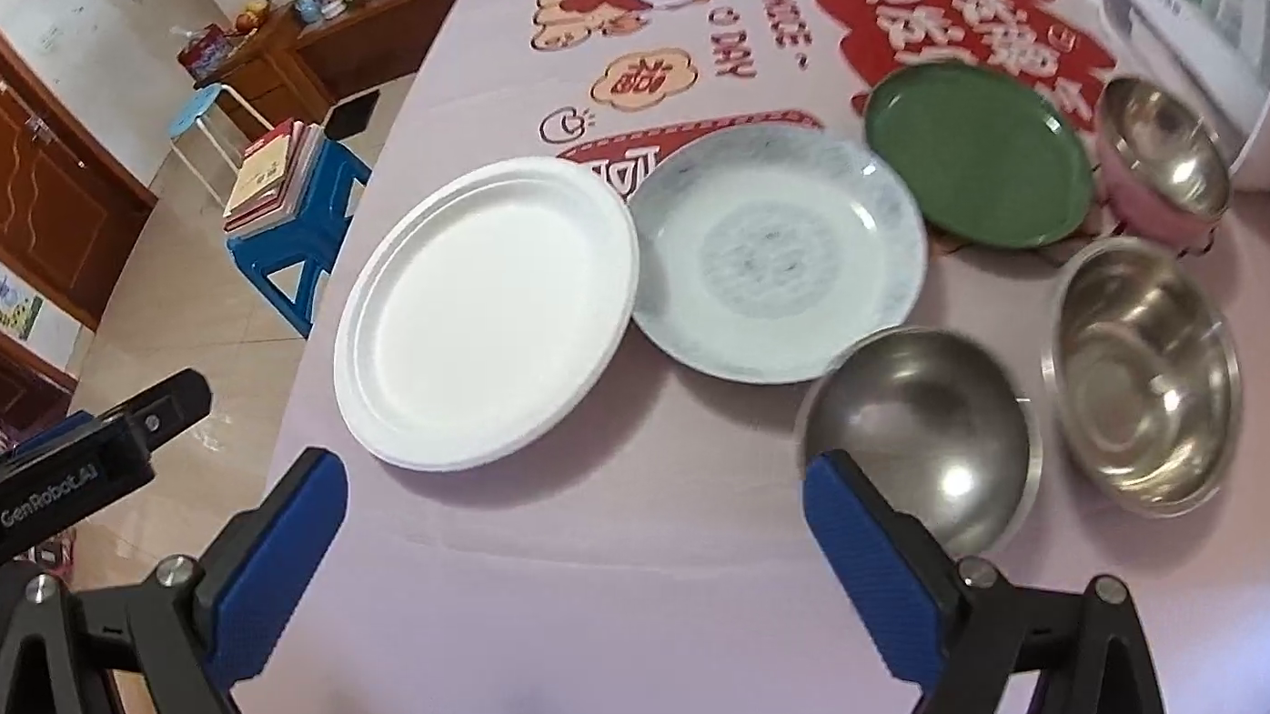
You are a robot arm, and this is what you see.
larger camera distance the white plate at (484, 316) or the blue stool at (307, 242): the blue stool
the white plate at (484, 316) width, estimated: 225 mm
lens-to-green plate at (990, 159) distance: 293 mm
